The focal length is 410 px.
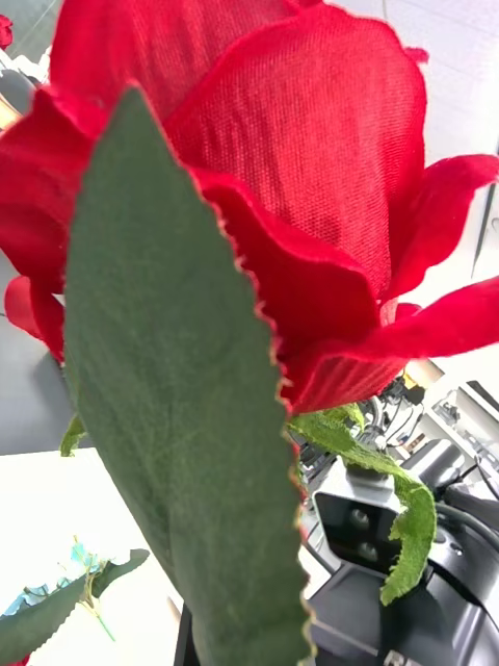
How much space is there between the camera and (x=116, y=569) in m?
0.514

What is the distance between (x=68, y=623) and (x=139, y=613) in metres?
0.104

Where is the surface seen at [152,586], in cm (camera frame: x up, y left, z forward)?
(-35.1, 13.1, 55.9)

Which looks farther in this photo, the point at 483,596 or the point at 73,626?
the point at 73,626

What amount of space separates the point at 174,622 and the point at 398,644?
1.582ft

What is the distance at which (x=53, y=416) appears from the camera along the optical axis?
191.4cm

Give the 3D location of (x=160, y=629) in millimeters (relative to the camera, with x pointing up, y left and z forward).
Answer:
(-379, 111, 516)

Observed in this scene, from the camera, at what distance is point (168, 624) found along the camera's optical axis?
1.740ft

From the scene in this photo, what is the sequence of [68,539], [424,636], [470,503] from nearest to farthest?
[424,636], [470,503], [68,539]

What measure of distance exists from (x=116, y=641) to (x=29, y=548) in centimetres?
14.5

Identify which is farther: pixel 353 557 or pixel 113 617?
pixel 113 617

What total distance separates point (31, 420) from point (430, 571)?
1.902 meters

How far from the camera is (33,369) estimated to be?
2.069 meters

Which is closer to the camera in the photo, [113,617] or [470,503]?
[470,503]

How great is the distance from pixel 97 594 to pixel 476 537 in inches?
17.53

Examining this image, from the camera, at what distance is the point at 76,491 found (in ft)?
1.932

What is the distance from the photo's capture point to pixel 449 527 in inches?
8.98

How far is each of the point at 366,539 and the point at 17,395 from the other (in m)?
1.978

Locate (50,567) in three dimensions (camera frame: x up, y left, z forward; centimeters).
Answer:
(-27.1, 22.7, 46.6)

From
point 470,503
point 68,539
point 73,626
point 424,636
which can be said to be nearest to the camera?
point 424,636

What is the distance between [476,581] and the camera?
19.1 cm

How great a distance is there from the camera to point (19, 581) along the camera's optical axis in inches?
16.87

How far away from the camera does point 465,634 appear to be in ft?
0.563
